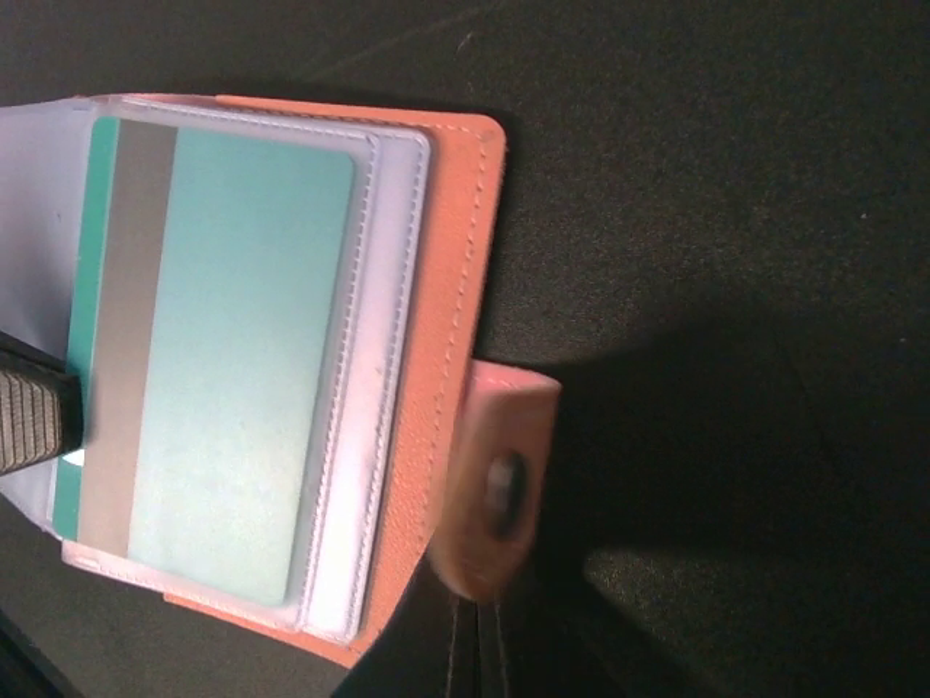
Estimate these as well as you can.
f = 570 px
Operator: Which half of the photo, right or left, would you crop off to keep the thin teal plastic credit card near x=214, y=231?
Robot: right
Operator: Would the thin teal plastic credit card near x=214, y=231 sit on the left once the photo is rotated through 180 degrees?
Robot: no
